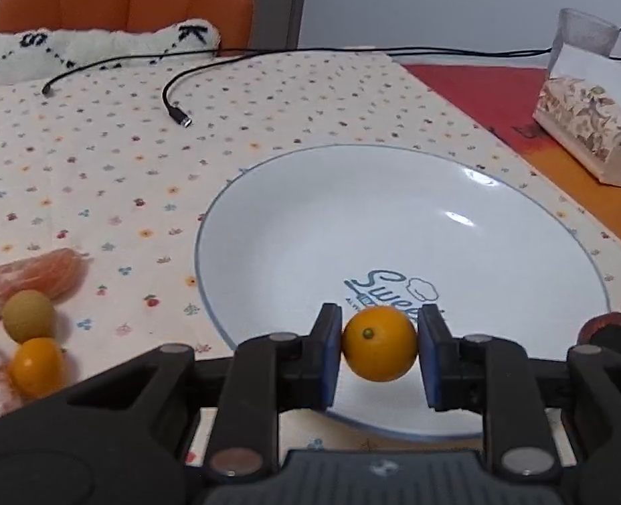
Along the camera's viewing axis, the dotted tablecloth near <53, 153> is 0.34 metres out.
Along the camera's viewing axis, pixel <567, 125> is 0.44 metres out.
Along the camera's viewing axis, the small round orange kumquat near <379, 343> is 0.14 metres out.
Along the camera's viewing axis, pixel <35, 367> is 0.18 metres out.
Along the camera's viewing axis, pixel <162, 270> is 0.26 metres out.
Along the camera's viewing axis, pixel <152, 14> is 0.76 metres out.
